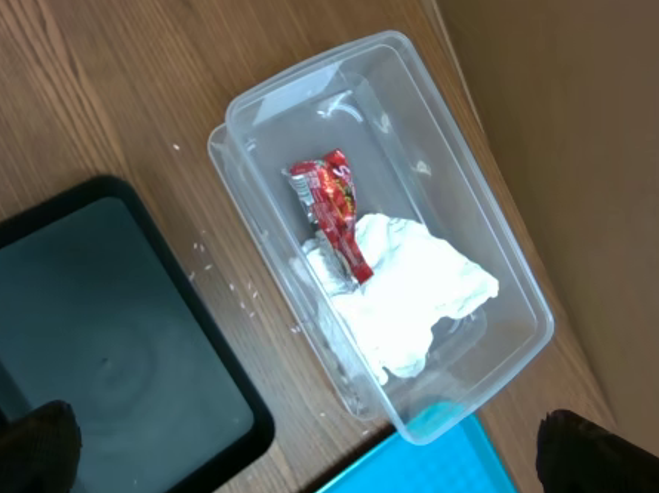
How far off is the red wrapper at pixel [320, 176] from the hand's fingertips? I need it in m. Round it. Answer: 0.39 meters
